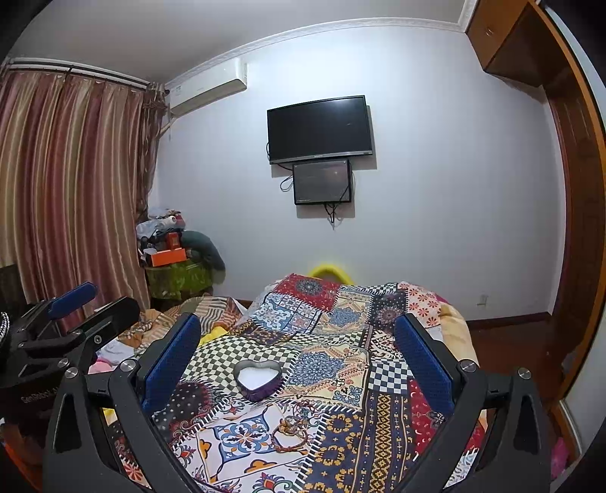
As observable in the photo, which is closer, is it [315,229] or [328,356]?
[328,356]

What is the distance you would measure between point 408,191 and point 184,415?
1594 mm

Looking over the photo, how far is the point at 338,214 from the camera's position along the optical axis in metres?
1.579

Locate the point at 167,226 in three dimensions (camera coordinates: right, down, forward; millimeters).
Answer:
(-1033, -201, 1698)

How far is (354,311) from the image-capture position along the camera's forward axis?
847mm

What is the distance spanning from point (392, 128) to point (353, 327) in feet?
4.362

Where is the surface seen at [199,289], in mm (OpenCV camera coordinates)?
(-799, 319, 1815)

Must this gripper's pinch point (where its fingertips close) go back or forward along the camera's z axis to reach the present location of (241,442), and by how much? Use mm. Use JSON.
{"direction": "forward", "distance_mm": 114}

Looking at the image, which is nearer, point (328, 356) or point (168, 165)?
point (328, 356)

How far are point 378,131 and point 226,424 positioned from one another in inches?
66.06

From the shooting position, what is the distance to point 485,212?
3.977 ft

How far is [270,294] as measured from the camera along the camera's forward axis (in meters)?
0.888

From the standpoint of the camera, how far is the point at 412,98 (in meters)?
1.234

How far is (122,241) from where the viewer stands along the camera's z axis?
1587 mm

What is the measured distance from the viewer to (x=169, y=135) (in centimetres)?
195.8

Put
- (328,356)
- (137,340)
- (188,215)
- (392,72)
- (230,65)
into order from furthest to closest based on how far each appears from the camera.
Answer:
1. (188,215)
2. (230,65)
3. (392,72)
4. (137,340)
5. (328,356)

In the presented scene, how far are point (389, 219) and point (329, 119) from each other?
789 millimetres

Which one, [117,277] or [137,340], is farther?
[117,277]

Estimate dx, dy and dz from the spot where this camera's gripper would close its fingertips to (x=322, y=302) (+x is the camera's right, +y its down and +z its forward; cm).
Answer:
(10.2, 16.3, 75.6)

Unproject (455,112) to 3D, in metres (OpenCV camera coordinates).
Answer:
(1.125, -0.971, 1.145)

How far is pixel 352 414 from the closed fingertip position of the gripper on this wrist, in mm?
300

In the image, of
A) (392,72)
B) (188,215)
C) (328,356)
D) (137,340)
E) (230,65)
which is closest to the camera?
(328,356)

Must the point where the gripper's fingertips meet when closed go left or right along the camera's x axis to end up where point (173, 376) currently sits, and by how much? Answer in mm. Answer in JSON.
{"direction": "left", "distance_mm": 51}

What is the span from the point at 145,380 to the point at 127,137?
2455mm

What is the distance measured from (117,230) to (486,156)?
2.909 m

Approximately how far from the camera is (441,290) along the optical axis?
1.430 m

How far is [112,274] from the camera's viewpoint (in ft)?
4.871
